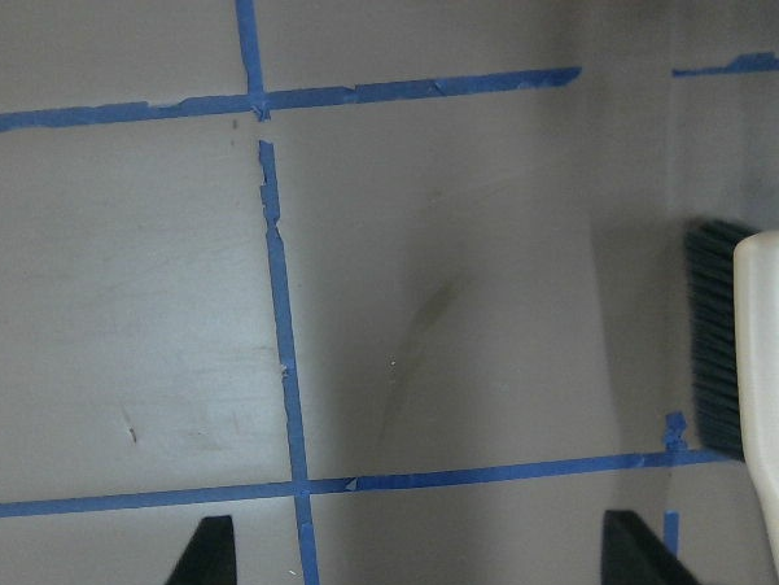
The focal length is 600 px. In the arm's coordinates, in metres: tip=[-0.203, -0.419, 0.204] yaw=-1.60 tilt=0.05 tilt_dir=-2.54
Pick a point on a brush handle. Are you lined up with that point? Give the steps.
Brush handle: pixel (757, 252)
Where the gripper would land: (380, 354)
Gap right in the picture ≈ 0.196 m
Gap up in the picture ≈ 0.060 m
Picture right, in the arm's axes = (cos(yaw), sin(yaw)) = (cos(-1.60), sin(-1.60)) = (-0.029, -1.000)
Picture up, in the arm's axes = (-sin(yaw), cos(yaw)) = (1.000, -0.029)
Move = gap right × picture right + gap up × picture up = 0.196 × (-0.029, -1.000) + 0.060 × (1.000, -0.029) = (0.054, -0.198) m
Goal = tip + move = (-0.203, -0.419) + (0.054, -0.198) = (-0.149, -0.617) m
Length of the move = √(0.054² + (-0.198)²) = 0.205 m
Lined up (within 0.02 m)? 0.205 ≥ 0.02, so no
